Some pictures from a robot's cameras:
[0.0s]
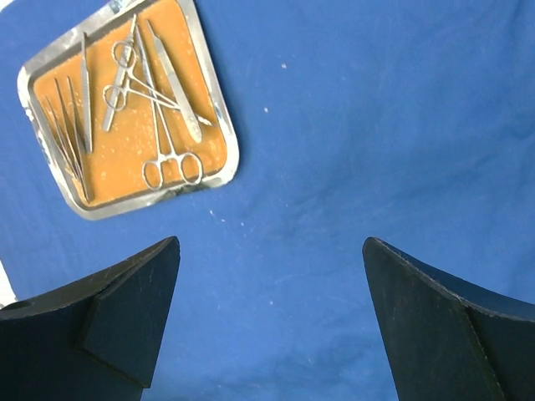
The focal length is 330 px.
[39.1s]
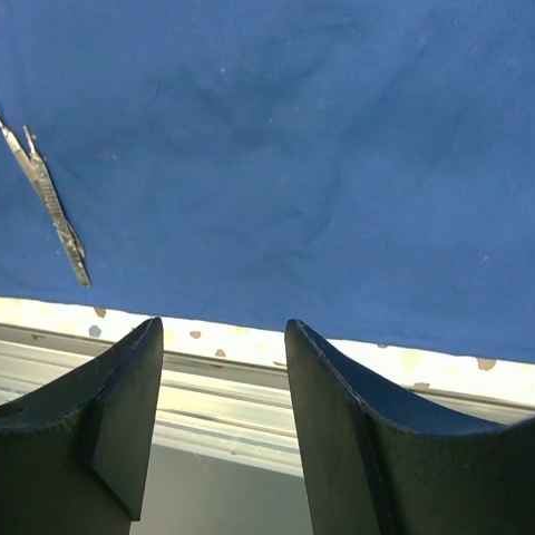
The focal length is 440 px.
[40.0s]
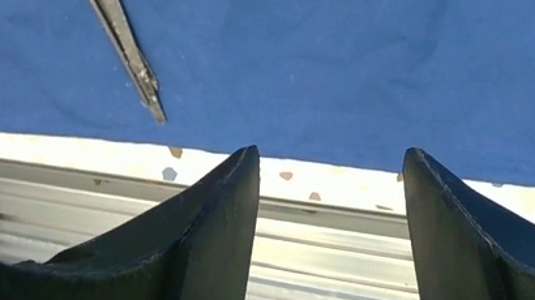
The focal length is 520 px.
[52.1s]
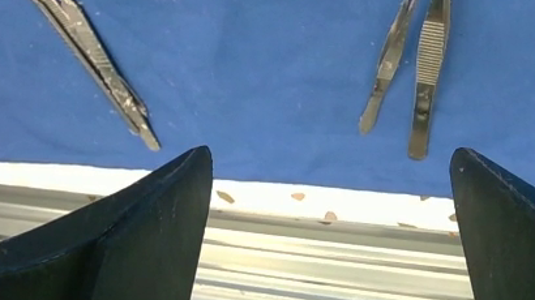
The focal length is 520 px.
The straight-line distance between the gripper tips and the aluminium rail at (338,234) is twenty centimetres.
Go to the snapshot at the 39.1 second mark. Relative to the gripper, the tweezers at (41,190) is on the left.
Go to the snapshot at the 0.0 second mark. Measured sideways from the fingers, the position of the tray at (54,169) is twenty-seven centimetres to the left.
